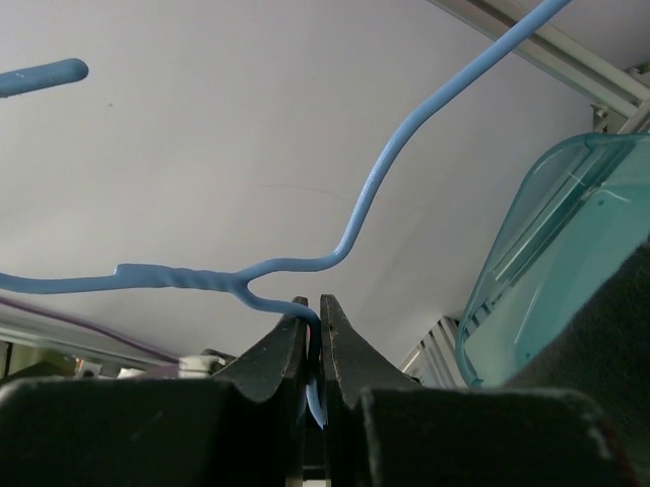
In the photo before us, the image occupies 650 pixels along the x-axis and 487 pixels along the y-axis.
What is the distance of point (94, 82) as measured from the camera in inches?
19.35

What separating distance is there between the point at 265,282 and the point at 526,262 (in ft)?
1.401

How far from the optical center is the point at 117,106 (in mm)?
510

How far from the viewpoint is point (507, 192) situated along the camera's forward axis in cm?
62.4

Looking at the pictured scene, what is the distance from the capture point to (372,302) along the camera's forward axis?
73.4cm

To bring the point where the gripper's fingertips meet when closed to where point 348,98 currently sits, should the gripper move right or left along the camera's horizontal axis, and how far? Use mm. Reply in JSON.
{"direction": "right", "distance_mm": 35}

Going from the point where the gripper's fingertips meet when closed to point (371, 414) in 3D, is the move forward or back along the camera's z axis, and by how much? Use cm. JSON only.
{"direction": "back", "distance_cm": 11.7}

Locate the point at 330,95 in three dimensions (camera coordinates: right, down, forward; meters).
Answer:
(0.007, -0.199, 0.523)

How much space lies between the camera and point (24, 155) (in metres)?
0.534

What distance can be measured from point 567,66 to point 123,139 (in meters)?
0.572

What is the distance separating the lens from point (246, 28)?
0.471 meters

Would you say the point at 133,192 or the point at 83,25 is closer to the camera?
the point at 83,25

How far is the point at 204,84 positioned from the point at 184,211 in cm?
19.1

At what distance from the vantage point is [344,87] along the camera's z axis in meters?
0.518

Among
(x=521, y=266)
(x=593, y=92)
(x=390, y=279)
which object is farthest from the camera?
(x=390, y=279)

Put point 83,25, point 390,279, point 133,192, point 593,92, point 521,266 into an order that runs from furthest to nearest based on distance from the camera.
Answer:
point 390,279
point 521,266
point 133,192
point 593,92
point 83,25

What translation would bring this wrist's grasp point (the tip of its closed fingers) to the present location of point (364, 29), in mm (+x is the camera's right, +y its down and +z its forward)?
(51, -283, 329)

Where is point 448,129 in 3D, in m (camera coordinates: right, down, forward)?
(0.174, -0.166, 0.558)

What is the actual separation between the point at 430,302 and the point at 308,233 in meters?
0.278

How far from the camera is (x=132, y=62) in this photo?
1.581 ft

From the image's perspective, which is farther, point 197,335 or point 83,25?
point 197,335

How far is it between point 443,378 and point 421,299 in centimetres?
14.5

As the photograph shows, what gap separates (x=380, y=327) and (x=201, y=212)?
0.397 m

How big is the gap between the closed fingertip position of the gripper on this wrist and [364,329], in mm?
642

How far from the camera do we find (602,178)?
1.777 ft

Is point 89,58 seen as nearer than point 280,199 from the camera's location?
Yes

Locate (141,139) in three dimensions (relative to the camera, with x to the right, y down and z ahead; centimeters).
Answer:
(-24.9, -14.6, 53.7)
